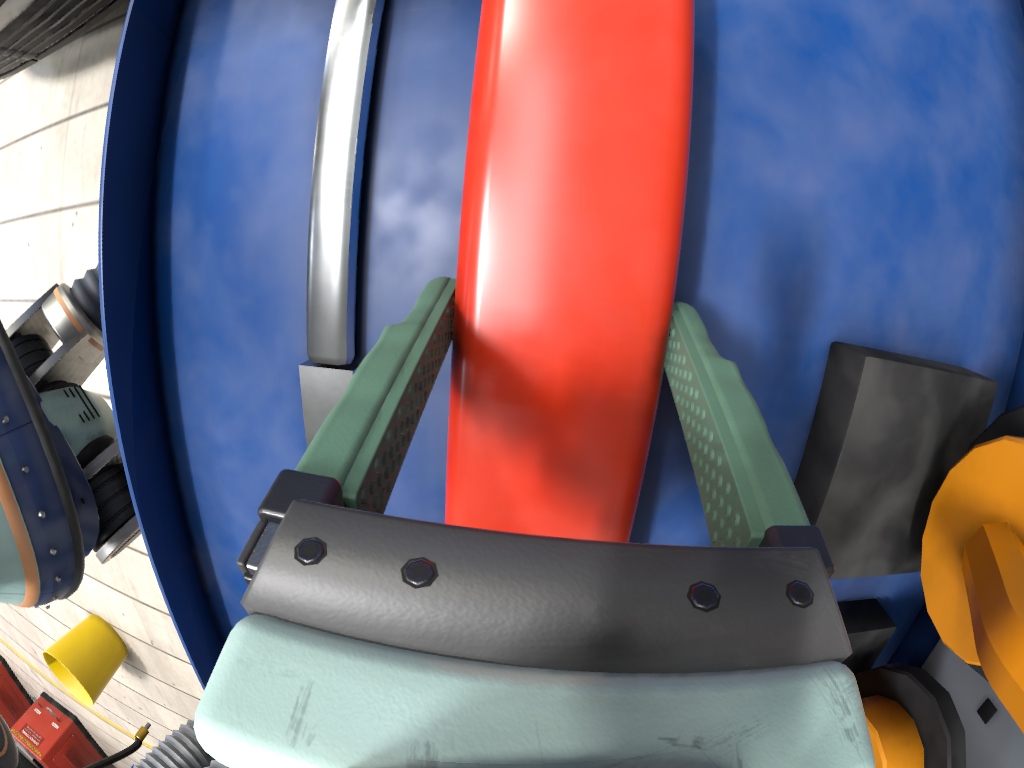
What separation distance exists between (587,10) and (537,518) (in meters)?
0.17

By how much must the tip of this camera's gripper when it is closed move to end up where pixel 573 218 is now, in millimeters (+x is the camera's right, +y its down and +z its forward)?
(1, -22, -31)

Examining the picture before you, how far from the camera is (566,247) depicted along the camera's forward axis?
0.14 meters

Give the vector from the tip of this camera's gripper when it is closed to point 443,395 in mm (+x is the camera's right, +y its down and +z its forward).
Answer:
(-47, 31, 41)

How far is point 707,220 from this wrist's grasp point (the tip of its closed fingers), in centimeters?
7.5

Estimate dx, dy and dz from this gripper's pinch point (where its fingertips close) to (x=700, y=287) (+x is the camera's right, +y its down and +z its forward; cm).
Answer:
(6.0, -1.4, 1.9)

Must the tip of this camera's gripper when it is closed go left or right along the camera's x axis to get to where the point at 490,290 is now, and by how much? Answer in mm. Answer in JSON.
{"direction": "left", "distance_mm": 24}

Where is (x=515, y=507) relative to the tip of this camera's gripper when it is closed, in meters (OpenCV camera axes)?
(-0.016, 0.068, -0.004)

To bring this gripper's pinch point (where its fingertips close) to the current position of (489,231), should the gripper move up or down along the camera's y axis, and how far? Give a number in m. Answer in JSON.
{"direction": "up", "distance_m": 0.019}

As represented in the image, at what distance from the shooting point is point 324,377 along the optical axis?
0.20m

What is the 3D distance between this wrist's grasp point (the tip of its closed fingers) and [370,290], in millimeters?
84

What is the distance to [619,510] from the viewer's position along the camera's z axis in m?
0.16

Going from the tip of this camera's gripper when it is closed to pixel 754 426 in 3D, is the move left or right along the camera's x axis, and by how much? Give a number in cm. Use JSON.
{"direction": "right", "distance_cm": 3.9}

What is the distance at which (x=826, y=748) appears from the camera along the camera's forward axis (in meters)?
0.04

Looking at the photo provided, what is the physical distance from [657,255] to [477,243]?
0.175 feet

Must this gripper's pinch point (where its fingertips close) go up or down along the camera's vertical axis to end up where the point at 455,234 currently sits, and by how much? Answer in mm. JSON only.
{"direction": "up", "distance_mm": 34}

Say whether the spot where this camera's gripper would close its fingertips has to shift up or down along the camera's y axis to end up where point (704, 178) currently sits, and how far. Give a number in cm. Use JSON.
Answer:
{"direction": "up", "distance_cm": 5.7}

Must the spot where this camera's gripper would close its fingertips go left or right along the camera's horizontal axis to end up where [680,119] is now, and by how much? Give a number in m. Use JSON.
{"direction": "right", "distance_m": 0.033}

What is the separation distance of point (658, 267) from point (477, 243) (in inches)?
2.13

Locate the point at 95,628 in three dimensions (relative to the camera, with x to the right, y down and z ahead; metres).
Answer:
(-1.959, 1.150, 1.464)
